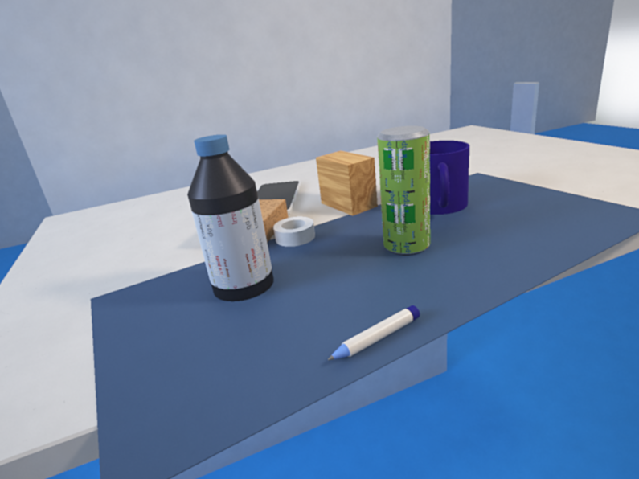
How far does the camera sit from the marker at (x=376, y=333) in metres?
Approx. 0.324 m
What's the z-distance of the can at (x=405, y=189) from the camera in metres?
Approx. 0.419 m
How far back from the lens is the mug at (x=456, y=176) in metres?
Approx. 0.528 m
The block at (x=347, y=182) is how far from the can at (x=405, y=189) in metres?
Approx. 0.157 m
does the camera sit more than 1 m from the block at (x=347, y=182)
No
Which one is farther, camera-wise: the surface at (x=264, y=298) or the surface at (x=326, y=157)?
The surface at (x=326, y=157)
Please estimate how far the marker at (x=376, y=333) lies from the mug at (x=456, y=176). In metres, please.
Approx. 0.289 m
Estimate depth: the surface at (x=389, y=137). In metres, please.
Approx. 0.405 m
